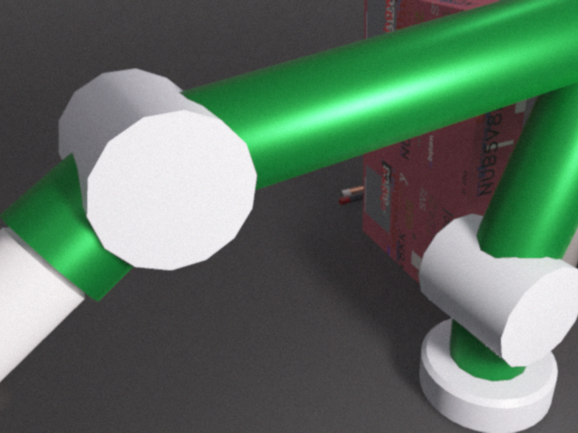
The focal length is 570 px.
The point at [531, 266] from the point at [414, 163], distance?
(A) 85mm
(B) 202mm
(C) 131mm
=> (B)
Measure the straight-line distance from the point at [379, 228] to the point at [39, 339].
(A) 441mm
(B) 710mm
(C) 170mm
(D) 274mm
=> (A)
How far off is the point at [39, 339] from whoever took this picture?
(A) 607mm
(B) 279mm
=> (B)
